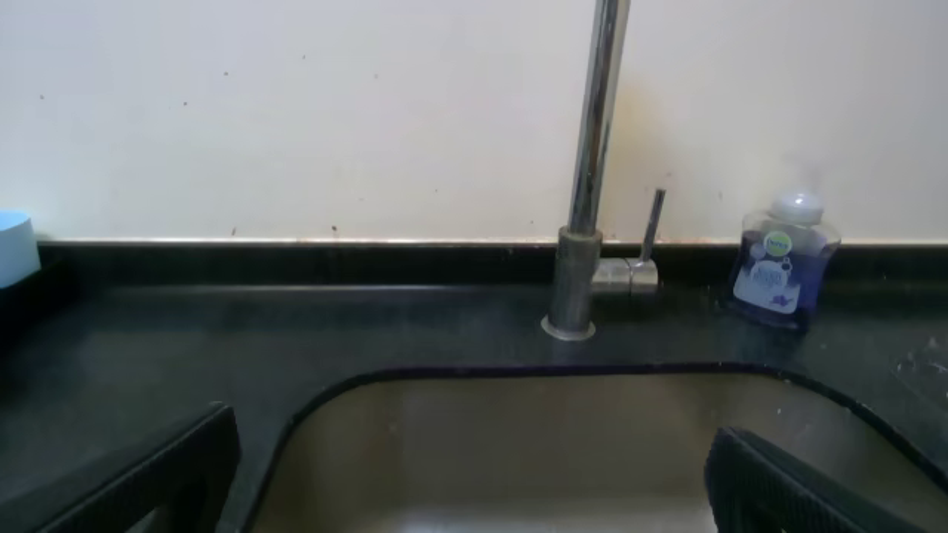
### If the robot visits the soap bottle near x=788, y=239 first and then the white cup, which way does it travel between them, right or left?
left

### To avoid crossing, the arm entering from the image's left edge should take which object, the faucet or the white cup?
the white cup

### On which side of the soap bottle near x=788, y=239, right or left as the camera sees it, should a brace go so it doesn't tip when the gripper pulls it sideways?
left

